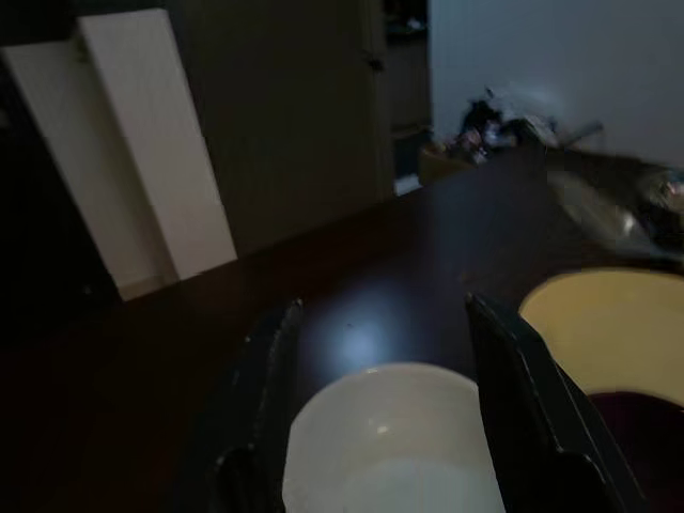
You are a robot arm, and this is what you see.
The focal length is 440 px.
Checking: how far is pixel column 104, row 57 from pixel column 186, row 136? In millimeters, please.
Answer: approx. 172 mm
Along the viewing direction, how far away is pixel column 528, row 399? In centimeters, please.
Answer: approx. 7.2 cm
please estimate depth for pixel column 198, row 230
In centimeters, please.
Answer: approx. 85.8 cm
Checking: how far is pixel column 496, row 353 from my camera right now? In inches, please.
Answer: approx. 3.4 in
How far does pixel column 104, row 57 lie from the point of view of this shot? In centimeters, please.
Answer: approx. 66.4 cm
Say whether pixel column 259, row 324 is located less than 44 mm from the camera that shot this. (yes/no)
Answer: no
